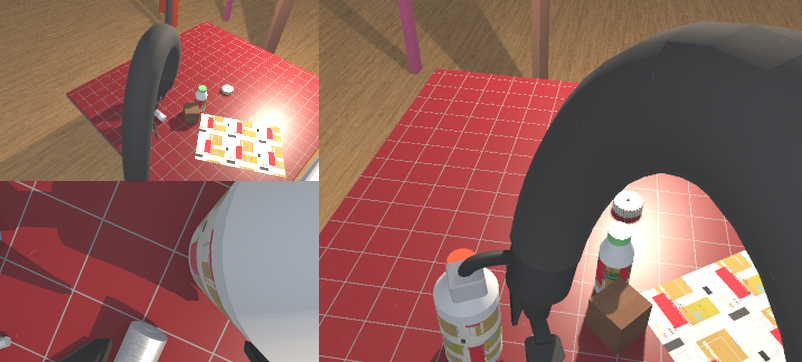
Operator: Next: the bottle at (272, 265) or the battery at (140, 348), which is closer to the camera? Format: JSON
Robot: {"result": "bottle"}
Operator: How much extra depth does point (23, 289) have over point (211, 229), in centimetres? Format: JSON
Robot: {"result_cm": 10.1}
Operator: Please verify whether the lens is less than 9.8 cm from point (188, 269). Format: JSON
Robot: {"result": false}
Operator: Given 30 cm, is point (61, 324) nearer the camera than that? Format: JSON
Robot: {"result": true}
Operator: Can you estimate how far the battery at (140, 348) is from the bottle at (272, 265), in centimetres? Format: JSON
Robot: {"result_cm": 11.7}
